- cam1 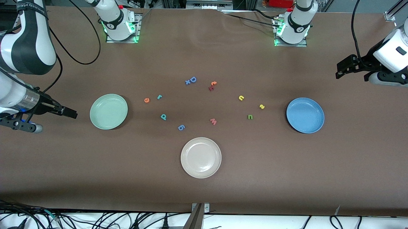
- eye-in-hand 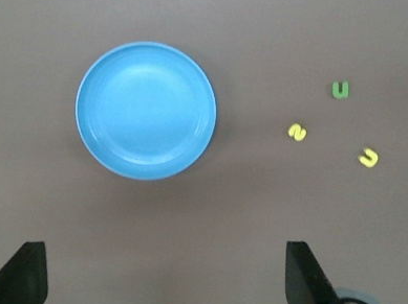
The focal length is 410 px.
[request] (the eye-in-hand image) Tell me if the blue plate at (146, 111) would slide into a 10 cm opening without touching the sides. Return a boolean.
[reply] false
